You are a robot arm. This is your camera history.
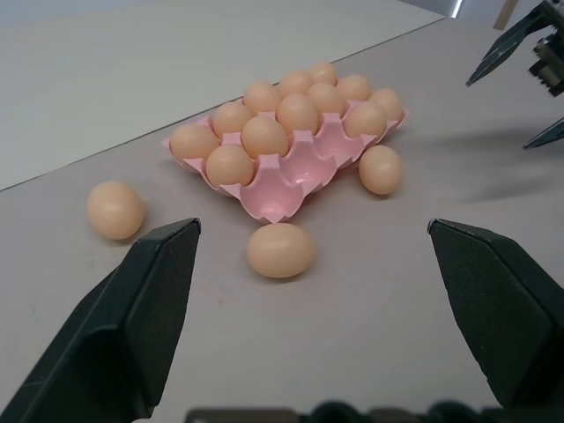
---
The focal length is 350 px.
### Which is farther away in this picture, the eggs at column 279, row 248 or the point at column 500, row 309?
the eggs at column 279, row 248

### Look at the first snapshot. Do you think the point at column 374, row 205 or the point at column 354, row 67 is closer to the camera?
the point at column 374, row 205

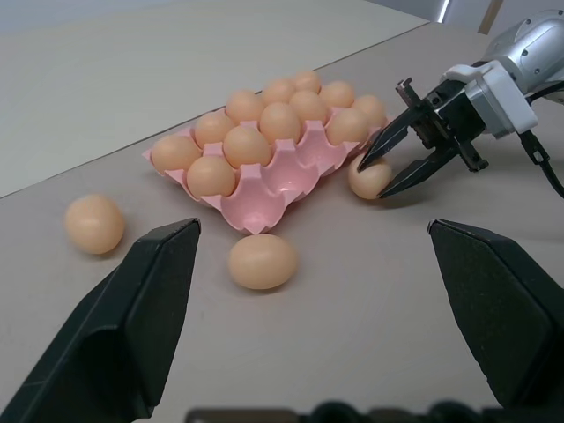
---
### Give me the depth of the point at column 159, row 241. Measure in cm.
~7.8 centimeters

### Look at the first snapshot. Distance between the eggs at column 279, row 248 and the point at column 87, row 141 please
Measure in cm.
~23.5 centimeters

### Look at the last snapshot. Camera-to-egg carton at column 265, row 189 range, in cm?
~28.1 centimeters

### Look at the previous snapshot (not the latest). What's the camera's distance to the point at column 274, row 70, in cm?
~47.0 centimeters

